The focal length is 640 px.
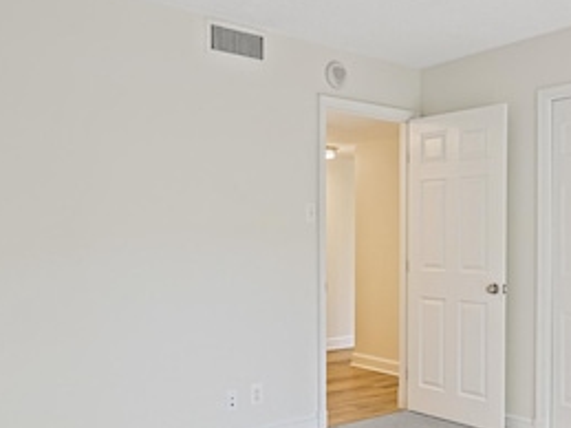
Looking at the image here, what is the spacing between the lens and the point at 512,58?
4.31 metres

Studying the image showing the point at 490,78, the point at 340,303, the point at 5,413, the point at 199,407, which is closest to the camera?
the point at 5,413

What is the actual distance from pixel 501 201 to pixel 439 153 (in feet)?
2.13

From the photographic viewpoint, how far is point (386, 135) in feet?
20.3

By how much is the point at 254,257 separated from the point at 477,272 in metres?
1.56

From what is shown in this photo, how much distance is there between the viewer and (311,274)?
170 inches

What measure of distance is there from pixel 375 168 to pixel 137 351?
11.7 ft

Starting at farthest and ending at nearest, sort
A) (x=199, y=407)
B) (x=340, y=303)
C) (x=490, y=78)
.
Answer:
(x=340, y=303), (x=490, y=78), (x=199, y=407)

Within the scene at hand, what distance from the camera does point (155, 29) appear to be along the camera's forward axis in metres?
3.70

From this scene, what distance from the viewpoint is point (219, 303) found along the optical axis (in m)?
3.89

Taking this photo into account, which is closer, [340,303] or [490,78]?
[490,78]

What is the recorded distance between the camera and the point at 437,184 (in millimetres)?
4665

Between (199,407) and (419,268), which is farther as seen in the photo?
(419,268)

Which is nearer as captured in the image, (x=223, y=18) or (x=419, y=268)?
(x=223, y=18)

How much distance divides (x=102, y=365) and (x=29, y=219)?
0.85 m

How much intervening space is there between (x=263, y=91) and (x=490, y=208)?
1.70 m

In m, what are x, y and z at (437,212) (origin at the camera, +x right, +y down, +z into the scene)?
(1.13, 0.00, 4.66)

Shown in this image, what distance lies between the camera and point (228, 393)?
3.88m

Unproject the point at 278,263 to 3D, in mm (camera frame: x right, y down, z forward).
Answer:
(-32, 328, 4162)

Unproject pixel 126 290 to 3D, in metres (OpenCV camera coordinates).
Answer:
(-0.86, 0.42, 3.53)

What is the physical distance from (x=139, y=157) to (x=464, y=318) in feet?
8.07

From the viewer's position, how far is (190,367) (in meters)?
3.74

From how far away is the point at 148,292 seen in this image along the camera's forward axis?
361 centimetres
